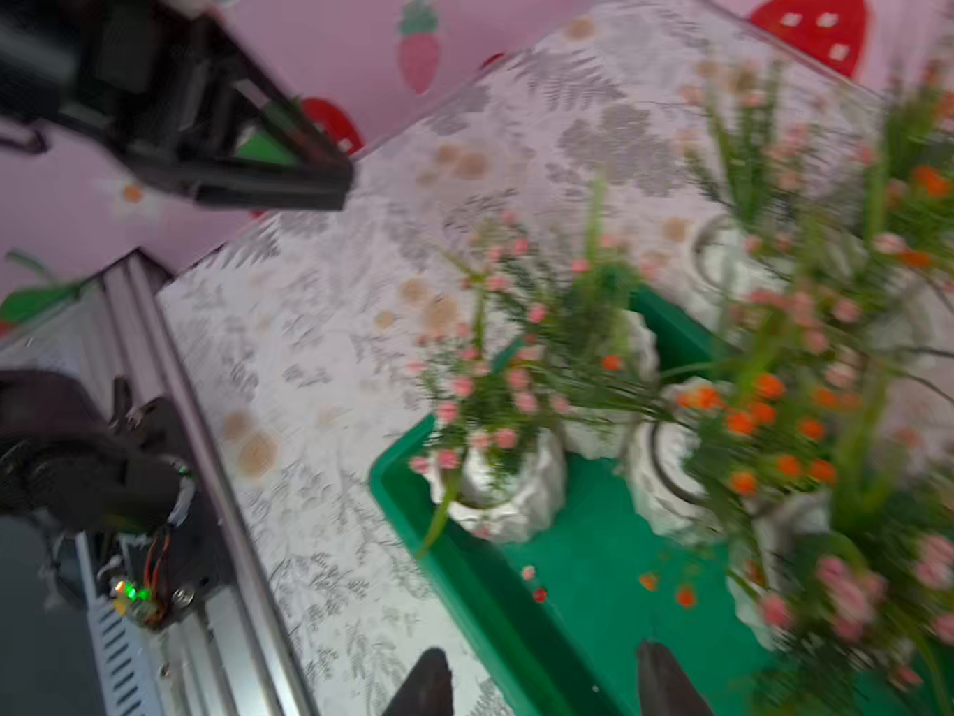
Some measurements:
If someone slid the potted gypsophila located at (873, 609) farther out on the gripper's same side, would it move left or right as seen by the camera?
right
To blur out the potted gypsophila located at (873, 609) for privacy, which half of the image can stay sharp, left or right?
left
